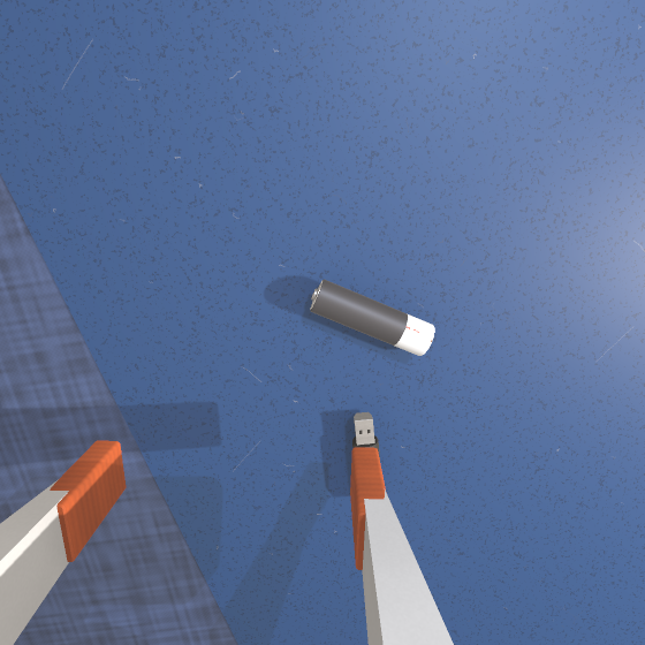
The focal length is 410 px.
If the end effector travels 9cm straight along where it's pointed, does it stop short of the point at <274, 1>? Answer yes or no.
No

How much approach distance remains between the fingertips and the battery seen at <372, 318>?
2.8cm

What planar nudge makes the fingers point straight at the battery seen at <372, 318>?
Right: 5.0cm, up: 4.9cm

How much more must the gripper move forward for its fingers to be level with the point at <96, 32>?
4.3cm

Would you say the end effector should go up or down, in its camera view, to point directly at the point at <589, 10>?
Up

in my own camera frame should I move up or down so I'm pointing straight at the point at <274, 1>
Up

